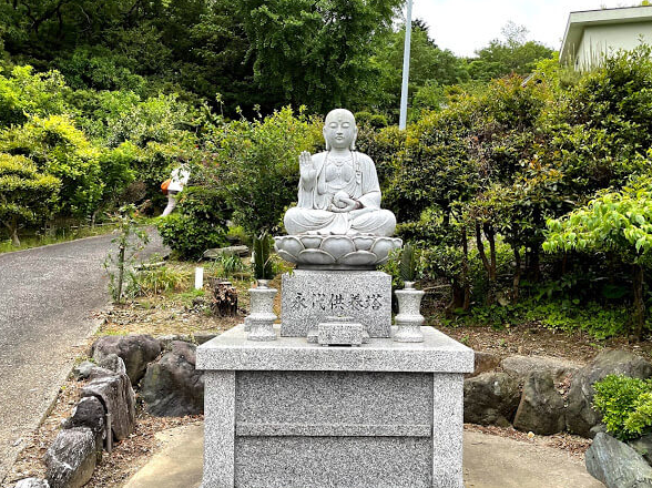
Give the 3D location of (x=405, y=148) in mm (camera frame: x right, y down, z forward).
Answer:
(1207, -1448, 8544)

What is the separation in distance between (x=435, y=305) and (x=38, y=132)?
35.2 ft

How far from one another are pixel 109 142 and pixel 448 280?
1398 cm

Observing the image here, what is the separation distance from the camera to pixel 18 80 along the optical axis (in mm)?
17783

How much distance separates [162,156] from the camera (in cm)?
1837

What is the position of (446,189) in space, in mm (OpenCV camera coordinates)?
(1681, -761, 7807)

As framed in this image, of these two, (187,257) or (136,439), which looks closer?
(136,439)

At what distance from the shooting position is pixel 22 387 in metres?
5.49

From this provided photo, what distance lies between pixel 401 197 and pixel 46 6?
21.6m

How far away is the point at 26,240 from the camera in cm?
1386

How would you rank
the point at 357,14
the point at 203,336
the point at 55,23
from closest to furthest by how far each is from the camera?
1. the point at 203,336
2. the point at 357,14
3. the point at 55,23

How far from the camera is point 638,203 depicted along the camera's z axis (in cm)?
466

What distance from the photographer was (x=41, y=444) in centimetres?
450

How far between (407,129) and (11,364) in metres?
6.41

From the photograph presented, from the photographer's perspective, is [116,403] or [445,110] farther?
[445,110]

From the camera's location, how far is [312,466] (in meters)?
3.88

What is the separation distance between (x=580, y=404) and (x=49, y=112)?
1732 cm

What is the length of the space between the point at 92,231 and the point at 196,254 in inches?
230

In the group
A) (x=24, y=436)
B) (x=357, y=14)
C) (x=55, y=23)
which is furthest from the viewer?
(x=55, y=23)

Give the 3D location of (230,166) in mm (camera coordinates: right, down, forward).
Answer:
(-1799, -1445, 10786)

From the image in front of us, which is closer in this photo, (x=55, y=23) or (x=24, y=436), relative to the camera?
(x=24, y=436)

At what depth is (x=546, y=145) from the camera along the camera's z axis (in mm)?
7487

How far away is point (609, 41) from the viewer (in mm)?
14072
